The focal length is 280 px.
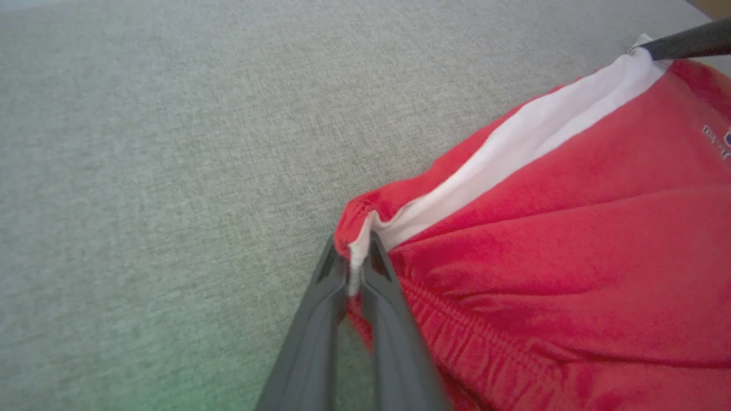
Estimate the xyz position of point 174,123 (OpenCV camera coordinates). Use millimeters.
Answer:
(-77, -38, 112)

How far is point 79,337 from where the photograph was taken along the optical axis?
7.7 cm

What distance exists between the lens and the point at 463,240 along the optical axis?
101 mm

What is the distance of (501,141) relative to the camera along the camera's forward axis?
12.4 centimetres

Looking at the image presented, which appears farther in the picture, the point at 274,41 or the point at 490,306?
the point at 274,41

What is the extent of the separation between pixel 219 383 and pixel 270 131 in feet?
0.301

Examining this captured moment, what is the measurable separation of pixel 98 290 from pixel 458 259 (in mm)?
116

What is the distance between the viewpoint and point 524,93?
6.08 inches

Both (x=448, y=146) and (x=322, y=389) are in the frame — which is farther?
(x=448, y=146)

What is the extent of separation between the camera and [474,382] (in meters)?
0.083

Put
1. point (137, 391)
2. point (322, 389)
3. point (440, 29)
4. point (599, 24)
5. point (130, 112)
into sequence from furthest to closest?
point (599, 24)
point (440, 29)
point (130, 112)
point (137, 391)
point (322, 389)

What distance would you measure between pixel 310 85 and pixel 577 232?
0.429ft

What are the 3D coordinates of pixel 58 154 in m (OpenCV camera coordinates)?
(-0.115, -0.024, 0.100)

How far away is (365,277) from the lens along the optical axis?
80mm

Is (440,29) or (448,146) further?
(440,29)

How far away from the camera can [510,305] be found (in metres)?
0.093

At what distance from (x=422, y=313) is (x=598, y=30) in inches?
10.80

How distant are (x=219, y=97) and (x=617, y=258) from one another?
17.6 cm

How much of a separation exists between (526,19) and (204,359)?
0.902ft

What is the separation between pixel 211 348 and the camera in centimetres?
8.1

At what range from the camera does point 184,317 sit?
8.3 centimetres

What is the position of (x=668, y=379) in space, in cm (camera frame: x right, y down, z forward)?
(10.1, 5.4, 8.5)

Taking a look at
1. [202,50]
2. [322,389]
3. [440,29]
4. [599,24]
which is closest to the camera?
[322,389]
